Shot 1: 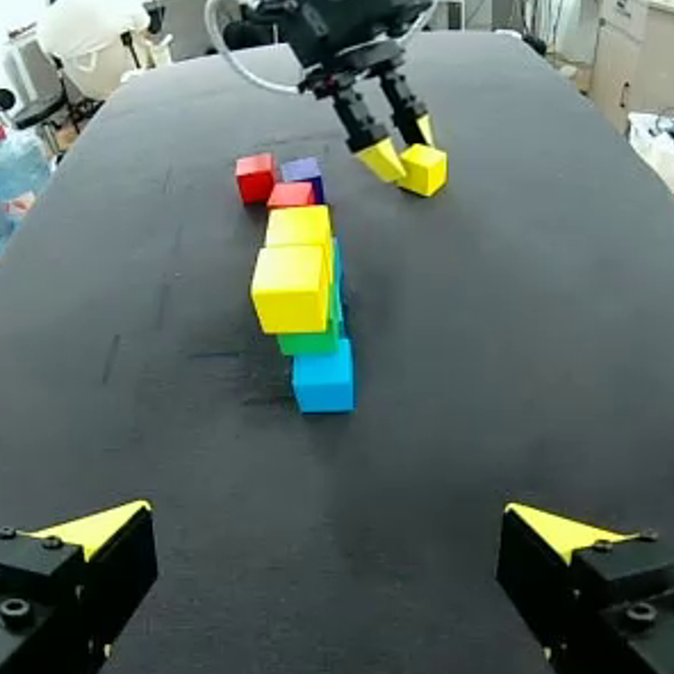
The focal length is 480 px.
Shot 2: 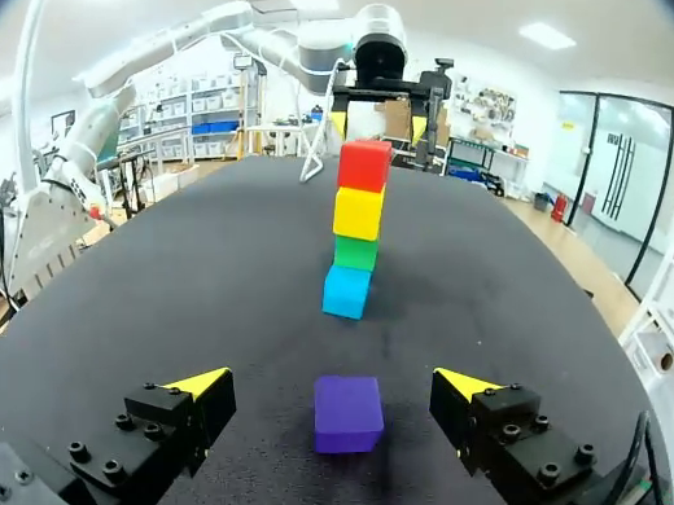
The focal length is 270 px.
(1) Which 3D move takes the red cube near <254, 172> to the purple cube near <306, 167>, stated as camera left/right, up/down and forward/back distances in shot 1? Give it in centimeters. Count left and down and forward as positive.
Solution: (-4.4, -0.1, -0.6)
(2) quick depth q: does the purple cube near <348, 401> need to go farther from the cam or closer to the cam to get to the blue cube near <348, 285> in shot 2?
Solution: farther
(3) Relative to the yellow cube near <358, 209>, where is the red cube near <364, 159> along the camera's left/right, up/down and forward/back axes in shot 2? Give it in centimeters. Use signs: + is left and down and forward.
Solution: (-0.4, -3.3, -0.6)
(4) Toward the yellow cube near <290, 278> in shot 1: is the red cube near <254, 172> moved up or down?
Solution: down
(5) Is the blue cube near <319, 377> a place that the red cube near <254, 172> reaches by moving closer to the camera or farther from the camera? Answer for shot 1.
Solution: closer
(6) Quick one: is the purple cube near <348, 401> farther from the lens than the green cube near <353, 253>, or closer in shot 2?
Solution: closer
